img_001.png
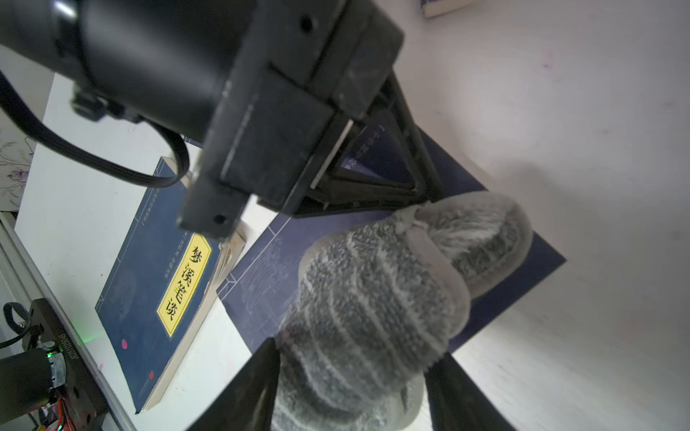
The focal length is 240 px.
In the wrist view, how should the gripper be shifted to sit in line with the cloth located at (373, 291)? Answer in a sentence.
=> Move 1.0 centimetres right and 2.9 centimetres up.
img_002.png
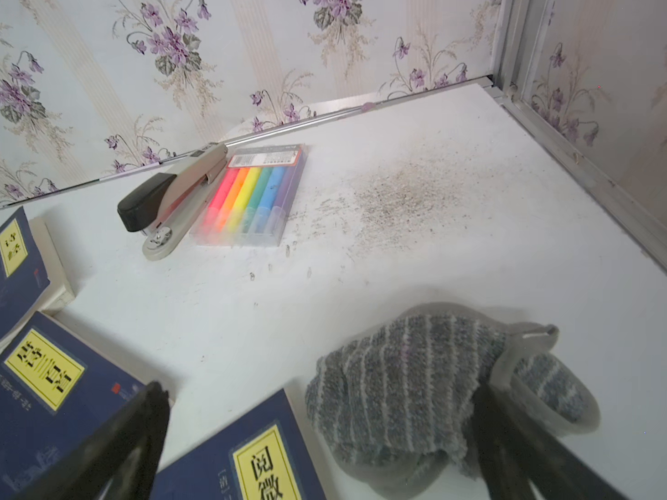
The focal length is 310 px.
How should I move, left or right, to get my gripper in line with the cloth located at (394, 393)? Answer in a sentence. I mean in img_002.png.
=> I'm going with right.
